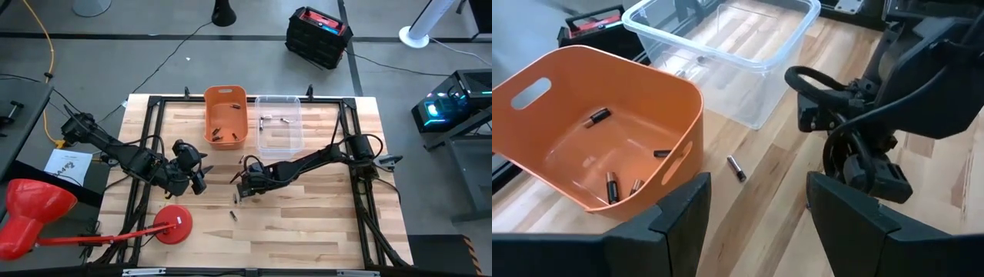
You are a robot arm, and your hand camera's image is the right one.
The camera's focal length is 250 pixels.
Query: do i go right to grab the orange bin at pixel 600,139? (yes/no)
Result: No.
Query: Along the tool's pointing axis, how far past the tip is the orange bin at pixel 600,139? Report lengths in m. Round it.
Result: 0.30
